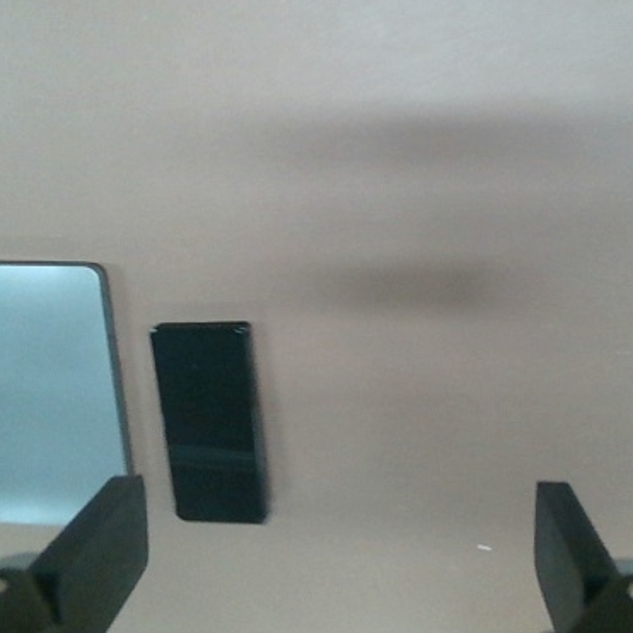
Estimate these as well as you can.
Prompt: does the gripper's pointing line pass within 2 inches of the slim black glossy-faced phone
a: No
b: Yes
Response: a

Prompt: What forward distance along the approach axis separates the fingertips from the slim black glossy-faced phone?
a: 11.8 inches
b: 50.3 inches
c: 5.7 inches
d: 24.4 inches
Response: a

